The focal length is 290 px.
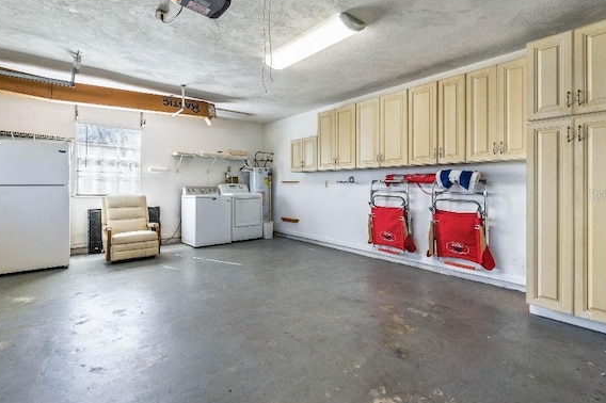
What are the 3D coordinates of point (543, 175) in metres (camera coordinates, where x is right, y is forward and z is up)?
(2.13, 2.55, 0.23)

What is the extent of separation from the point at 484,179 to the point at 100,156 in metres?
6.19

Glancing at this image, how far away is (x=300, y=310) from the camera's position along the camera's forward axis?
9.34 feet

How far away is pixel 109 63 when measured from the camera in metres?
3.70

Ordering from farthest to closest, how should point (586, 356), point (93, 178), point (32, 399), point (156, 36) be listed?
point (93, 178) → point (156, 36) → point (586, 356) → point (32, 399)

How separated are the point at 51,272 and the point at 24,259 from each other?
0.37 meters

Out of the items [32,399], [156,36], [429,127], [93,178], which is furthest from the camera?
[93,178]

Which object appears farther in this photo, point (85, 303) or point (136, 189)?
point (136, 189)

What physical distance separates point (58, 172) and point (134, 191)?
155 cm

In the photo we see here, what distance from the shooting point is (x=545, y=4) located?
2.37 meters

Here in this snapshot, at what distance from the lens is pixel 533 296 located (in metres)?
2.63

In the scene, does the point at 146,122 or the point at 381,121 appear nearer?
the point at 381,121

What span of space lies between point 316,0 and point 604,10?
2.50 metres

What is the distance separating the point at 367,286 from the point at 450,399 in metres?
1.90

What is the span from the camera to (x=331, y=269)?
169 inches

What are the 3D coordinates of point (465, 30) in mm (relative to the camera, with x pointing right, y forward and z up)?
(1602, 2815, 1686)

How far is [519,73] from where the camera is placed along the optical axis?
3.10 metres

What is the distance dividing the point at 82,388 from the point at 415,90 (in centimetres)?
444

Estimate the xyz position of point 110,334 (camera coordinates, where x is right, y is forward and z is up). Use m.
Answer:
(-1.53, 2.40, -1.06)

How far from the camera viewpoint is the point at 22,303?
9.95ft

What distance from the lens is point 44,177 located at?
414 cm

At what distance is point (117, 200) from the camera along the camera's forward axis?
16.5 ft

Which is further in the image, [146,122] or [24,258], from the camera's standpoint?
[146,122]
